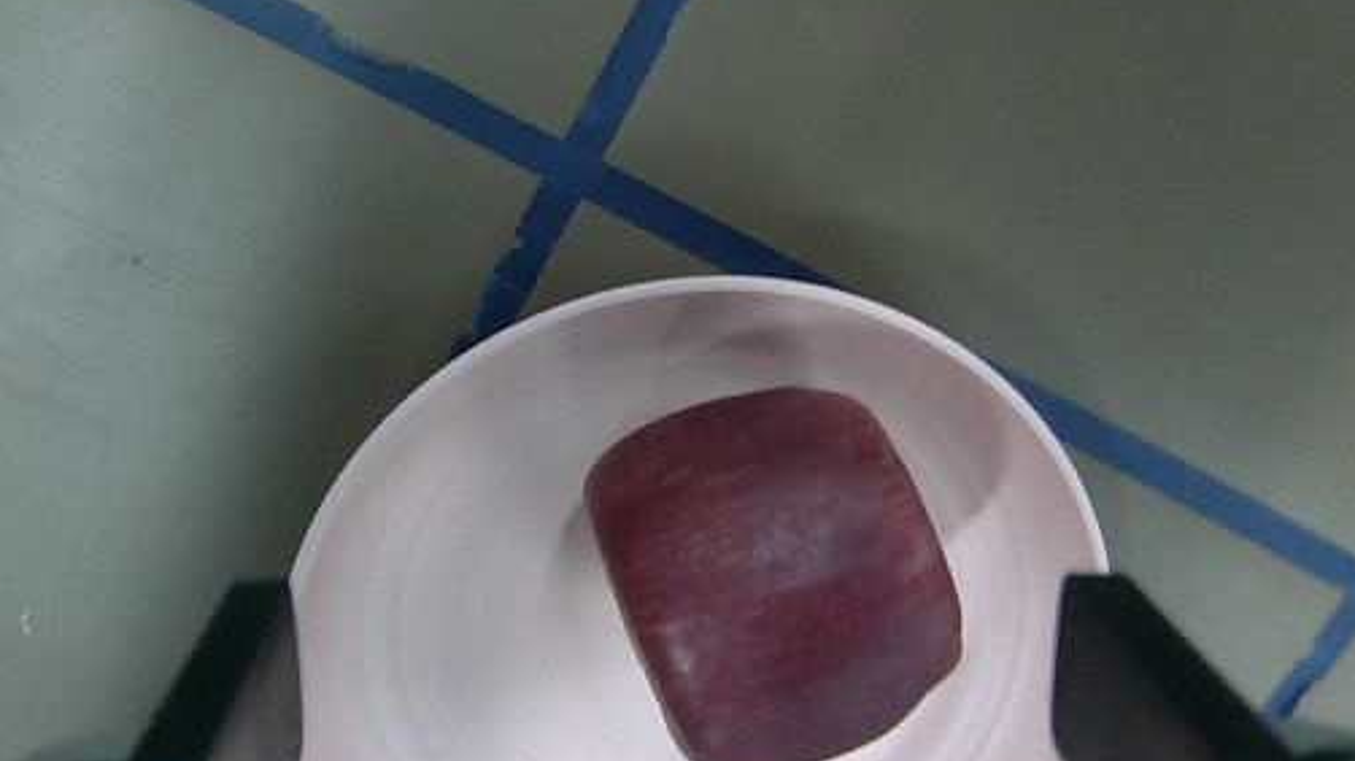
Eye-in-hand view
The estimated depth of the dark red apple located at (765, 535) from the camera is 24.0 centimetres.
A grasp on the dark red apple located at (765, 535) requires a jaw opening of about 6.3 centimetres.
